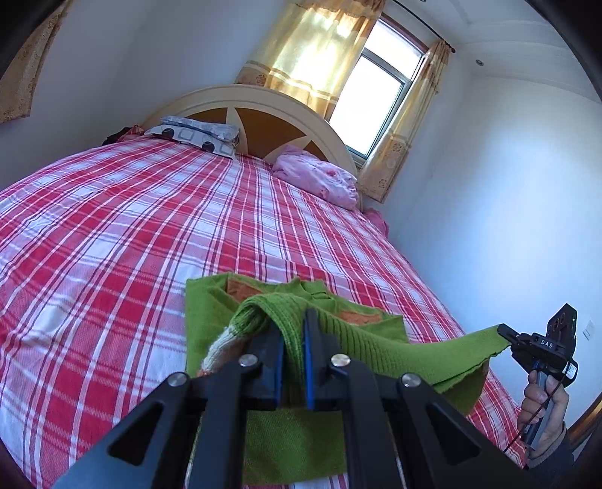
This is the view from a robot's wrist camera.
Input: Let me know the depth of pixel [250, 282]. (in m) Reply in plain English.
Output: The depth of pixel [250, 282] is 0.340 metres.
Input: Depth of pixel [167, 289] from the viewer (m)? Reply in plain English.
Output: Seen from the camera, pixel [167, 289] lies at a depth of 0.272 metres.
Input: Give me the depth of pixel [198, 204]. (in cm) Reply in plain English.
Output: The range from the camera to pixel [198, 204] is 52.1 centimetres.
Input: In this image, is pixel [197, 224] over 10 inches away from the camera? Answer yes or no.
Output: Yes.
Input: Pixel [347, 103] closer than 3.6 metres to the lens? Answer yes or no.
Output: Yes.
